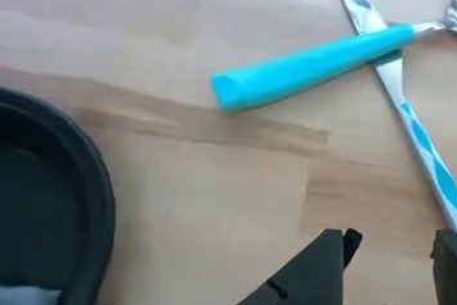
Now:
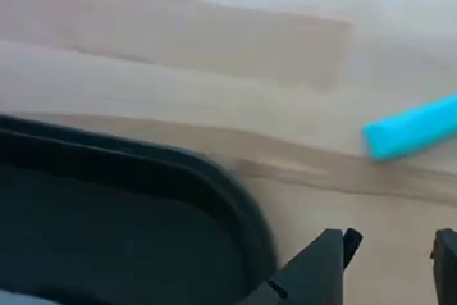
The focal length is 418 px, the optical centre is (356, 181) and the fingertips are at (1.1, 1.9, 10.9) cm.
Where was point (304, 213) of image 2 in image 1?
[150, 161]
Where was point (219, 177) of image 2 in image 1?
[63, 126]
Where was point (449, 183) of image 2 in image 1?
[294, 134]
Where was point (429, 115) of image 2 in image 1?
[275, 69]
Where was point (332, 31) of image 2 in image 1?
out of view
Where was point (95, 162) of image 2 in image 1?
out of view
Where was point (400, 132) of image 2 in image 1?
[248, 85]
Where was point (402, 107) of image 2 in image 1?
[252, 62]
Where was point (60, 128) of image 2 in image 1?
out of view
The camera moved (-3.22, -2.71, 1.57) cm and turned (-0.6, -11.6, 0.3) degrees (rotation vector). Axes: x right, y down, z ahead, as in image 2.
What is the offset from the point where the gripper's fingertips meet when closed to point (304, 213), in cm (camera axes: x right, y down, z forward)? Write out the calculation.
Same point in image 1: (150, 161)
Lens distortion: small
With the camera's turn undone = (150, 161) rotated by (0.6, 11.6, -0.3) degrees = (247, 159)
Shift in x = 247 - 304 = -57 px
Pixels from centre = 247 - 356 = -109 px
Depth = (focal length · move right - pixels from centre · move ahead) / shift = (418 · (-3.22) - (-109) · 1.57) / (-57) = (-1345.96 - (-171.13)) / (-57) = -1174.83 / (-57) = 20.6 cm
Right of the camera = (x - centre x) · depth / focal length = (304 - 356) · 20.6 / 418 = -2.6 cm
Down from the camera = (y - centre y) · depth / focal length = (213 - 181) · 20.6 / 418 = 1.6 cm
Offset = (right, down, depth) - fingertips = (-2.6, 1.6, 20.6) - (1.1, 1.9, 10.9) = (-3.7, -0.3, 9.7) cm
Would the fingertips close on that exact spot? no
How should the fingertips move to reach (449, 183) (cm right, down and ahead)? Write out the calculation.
Same point in image 1: (294, 134)
Lens distortion: small
With the camera's turn undone = (294, 134) rotated by (0.6, 11.6, -0.3) degrees = (379, 130)
Shift in x = 379 - 449 = -70 px
Pixels from centre = 379 - 356 = 23 px
Depth = (focal length · move right - pixels from centre · move ahead) / shift = (418 · (-3.22) - 23 · 1.57) / (-70) = (-1345.96 - 36.11) / (-70) = -1382.07 / (-70) = 19.7 cm
Right of the camera = (x - centre x) · depth / focal length = (449 - 356) · 19.7 / 418 = 4.4 cm
Down from the camera = (y - centre y) · depth / focal length = (183 - 181) · 19.7 / 418 = 0.1 cm
Offset = (right, down, depth) - fingertips = (4.4, 0.1, 19.7) - (1.1, 1.9, 10.9) = (3.3, -1.8, 8.8) cm
Would the fingertips close on that exact spot? no
